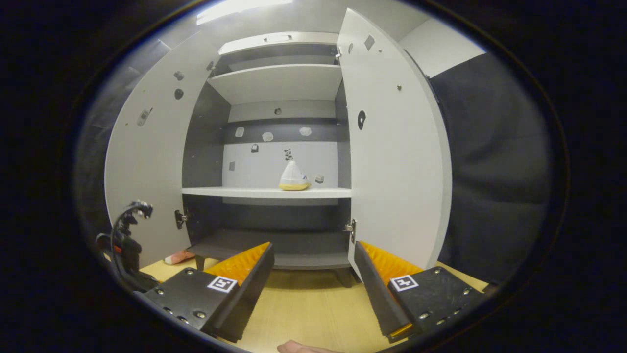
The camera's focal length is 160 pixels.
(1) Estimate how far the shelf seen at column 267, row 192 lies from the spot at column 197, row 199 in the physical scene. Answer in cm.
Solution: 28.7
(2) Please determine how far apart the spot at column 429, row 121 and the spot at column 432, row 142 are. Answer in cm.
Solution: 2.2
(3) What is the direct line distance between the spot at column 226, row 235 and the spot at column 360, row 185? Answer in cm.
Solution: 48.5
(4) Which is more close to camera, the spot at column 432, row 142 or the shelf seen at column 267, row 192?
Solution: spot at column 432, row 142
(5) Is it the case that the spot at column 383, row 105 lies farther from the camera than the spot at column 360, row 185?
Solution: no
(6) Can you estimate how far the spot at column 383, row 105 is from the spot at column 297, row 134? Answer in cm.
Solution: 48.6
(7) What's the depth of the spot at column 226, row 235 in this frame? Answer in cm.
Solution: 46.5
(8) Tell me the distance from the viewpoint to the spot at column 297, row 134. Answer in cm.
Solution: 62.5
